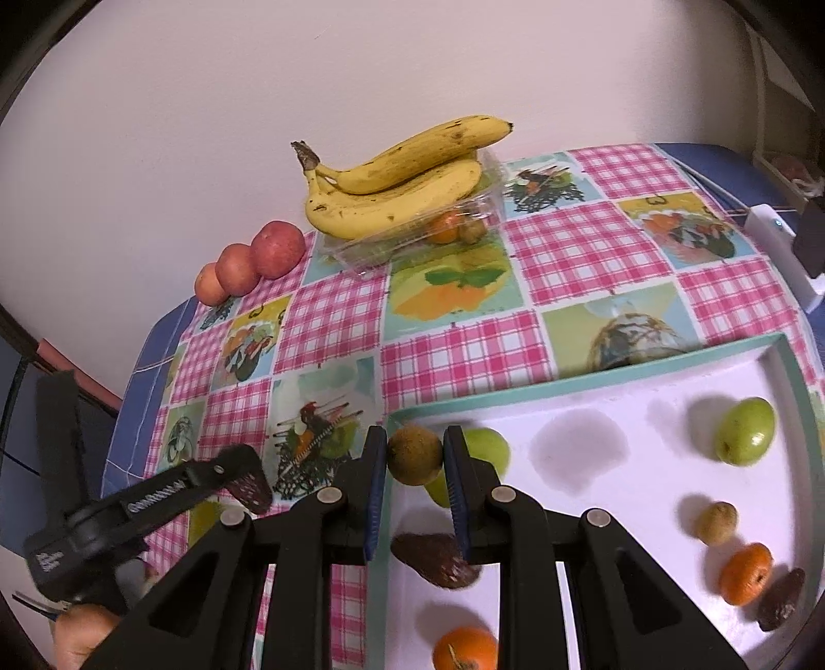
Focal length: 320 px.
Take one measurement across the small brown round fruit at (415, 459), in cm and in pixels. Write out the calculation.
Actual span ≈ 2.5 cm
Opposite edges: (415, 424), (415, 485)
Span in the image = 485 - 424 = 61 px
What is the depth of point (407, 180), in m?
0.28
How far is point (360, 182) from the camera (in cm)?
27.3
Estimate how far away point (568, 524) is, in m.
0.07
